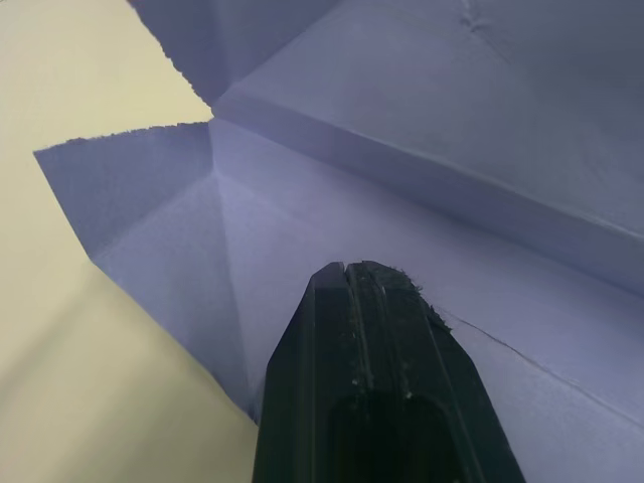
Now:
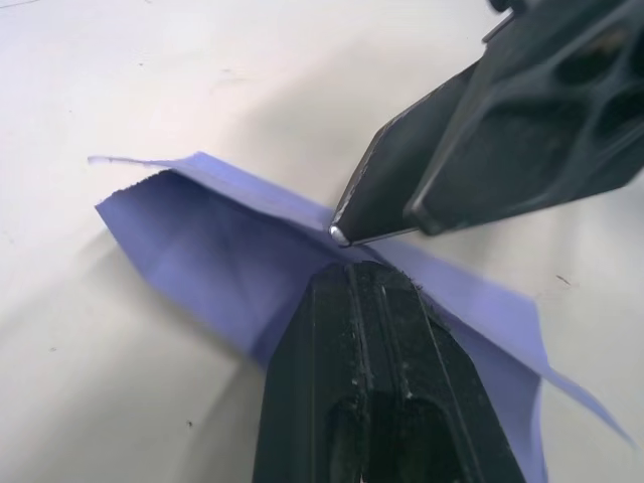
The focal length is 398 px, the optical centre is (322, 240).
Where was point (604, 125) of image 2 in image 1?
moved
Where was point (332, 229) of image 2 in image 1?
moved
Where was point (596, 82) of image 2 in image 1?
out of view
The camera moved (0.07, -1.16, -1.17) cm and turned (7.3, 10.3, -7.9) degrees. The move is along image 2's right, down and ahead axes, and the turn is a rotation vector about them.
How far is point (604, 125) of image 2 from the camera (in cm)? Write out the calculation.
Match in image 1: it moved, so can't triangulate
Depth ≈ 5.9 cm
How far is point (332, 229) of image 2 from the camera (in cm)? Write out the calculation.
Match in image 1: it moved, so can't triangulate
Depth ≈ 9.6 cm
